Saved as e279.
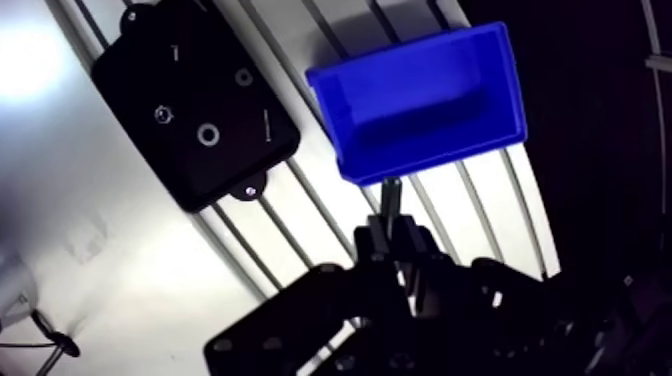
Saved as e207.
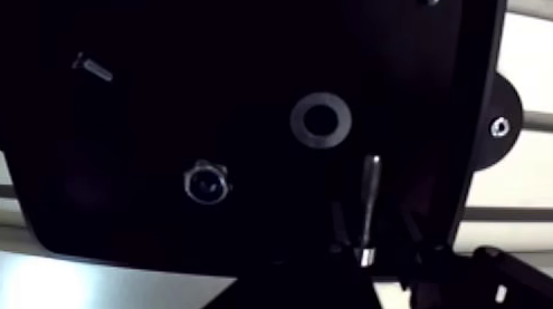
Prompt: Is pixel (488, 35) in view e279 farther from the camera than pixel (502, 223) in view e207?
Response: yes

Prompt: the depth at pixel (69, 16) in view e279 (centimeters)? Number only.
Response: 32.9

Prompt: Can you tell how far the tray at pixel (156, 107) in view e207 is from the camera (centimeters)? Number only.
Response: 16.1

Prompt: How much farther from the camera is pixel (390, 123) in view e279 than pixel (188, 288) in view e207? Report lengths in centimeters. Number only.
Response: 15.8

